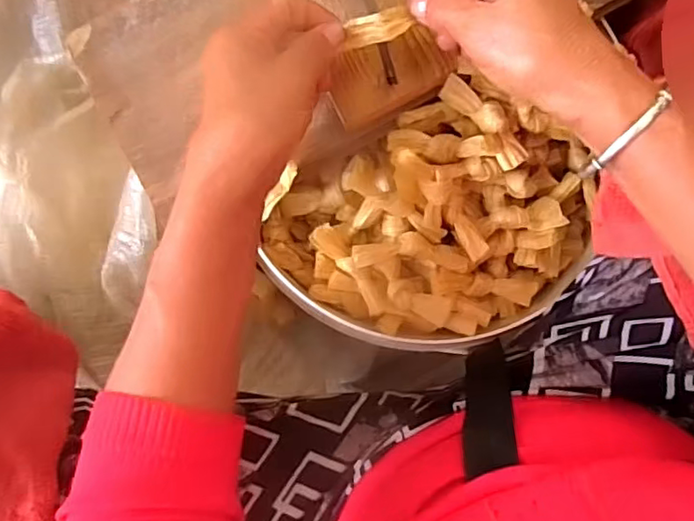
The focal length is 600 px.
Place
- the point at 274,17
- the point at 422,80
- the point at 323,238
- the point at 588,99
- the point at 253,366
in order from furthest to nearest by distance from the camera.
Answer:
the point at 253,366
the point at 323,238
the point at 422,80
the point at 274,17
the point at 588,99

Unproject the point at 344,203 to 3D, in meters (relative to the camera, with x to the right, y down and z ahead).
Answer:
(0.000, -0.043, 0.447)

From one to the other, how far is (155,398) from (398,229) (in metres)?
0.205

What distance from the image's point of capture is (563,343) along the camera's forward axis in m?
0.400

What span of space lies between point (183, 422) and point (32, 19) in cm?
50.0

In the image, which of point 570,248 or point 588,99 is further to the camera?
point 570,248

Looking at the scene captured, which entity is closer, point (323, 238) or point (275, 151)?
point (275, 151)

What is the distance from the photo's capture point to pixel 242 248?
0.325 meters

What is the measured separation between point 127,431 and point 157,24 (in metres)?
0.279

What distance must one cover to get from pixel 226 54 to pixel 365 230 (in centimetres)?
18.2

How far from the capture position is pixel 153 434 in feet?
0.969

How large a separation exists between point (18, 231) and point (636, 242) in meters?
0.482

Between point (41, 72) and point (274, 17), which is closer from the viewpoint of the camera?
point (274, 17)

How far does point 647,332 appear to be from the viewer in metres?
0.377

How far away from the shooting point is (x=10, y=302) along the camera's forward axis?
39.8 centimetres

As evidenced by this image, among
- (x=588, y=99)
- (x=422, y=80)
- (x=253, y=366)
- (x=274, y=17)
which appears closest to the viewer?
(x=588, y=99)

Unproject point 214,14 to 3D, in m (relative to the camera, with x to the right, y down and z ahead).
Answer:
(-0.092, -0.175, 0.424)

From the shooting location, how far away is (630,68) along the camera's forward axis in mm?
292

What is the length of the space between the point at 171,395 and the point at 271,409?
13.0 centimetres

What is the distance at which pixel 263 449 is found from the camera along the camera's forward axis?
1.367 feet

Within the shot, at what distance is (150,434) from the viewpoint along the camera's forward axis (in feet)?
0.971

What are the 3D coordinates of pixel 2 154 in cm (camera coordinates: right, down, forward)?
(-31.0, -9.7, 55.8)

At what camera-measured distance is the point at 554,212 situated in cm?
41.4
